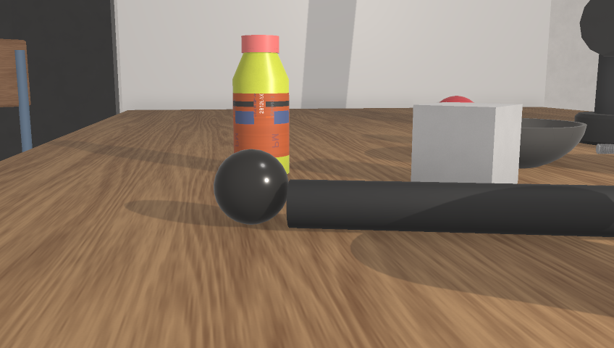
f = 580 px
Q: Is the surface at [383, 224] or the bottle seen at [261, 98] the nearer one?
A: The surface at [383, 224].
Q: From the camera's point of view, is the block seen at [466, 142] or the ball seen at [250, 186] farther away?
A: The block.
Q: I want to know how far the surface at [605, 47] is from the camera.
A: Around 65.4 centimetres.
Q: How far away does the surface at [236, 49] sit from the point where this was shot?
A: Around 140.2 centimetres.
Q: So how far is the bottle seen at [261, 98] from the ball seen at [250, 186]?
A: Around 17.0 centimetres.
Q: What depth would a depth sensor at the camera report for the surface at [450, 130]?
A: Around 39.2 centimetres.
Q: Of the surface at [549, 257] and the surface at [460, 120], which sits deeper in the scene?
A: The surface at [460, 120].
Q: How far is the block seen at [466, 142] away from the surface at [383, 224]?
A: Around 13.3 centimetres.
